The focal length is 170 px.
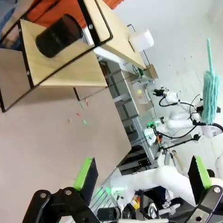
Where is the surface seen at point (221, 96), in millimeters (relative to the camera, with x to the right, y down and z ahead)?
(2343, -332, 3017)

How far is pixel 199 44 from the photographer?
3.09 m

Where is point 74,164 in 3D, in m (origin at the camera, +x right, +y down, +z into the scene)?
(-0.138, 0.196, 0.595)

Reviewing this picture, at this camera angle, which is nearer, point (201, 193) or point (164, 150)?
point (201, 193)

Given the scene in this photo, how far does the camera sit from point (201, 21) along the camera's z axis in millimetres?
2979

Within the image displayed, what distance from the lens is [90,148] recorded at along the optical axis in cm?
71.8

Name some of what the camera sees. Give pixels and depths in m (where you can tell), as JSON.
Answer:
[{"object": "shelf", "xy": [64, 70]}, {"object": "cup", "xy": [59, 35], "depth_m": 0.372}]

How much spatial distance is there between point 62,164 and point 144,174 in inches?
21.54

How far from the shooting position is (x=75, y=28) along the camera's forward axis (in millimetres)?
384

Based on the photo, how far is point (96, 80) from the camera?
632 mm

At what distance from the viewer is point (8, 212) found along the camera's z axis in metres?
0.30

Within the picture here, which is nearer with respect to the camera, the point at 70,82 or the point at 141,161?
the point at 70,82

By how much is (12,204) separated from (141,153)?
233.0 centimetres

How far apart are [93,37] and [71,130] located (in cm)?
44.7

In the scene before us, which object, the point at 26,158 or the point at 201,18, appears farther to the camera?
the point at 201,18

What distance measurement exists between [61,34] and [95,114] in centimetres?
54.0

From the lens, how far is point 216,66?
2.99 metres

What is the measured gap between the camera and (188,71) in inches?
128.10
